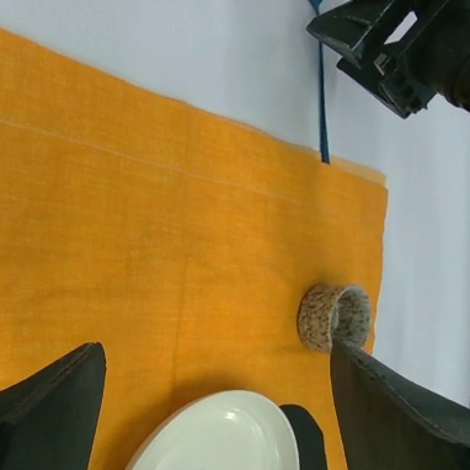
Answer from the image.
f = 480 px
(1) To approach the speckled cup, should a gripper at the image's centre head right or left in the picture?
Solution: Right
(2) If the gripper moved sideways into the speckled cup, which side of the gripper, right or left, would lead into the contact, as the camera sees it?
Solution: Right
